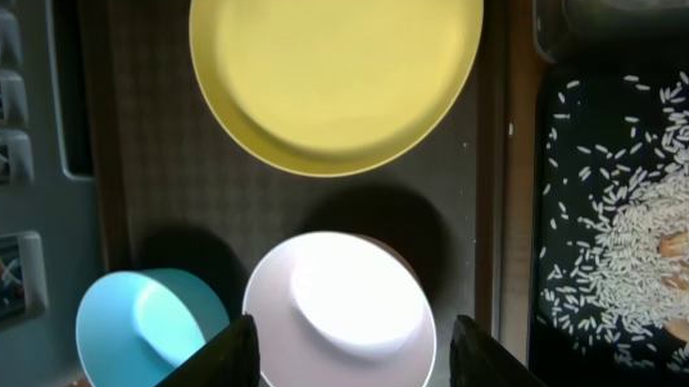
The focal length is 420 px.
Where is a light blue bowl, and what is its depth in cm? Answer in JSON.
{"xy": [152, 310], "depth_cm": 33.8}
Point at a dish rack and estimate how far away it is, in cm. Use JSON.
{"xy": [21, 219], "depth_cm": 28.1}
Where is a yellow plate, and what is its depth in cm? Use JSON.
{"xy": [334, 49], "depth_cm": 26.5}
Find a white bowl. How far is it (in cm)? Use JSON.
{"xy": [336, 305], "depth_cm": 28.9}
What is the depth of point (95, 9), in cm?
31.2
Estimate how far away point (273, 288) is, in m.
0.28
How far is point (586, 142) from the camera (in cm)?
23.2
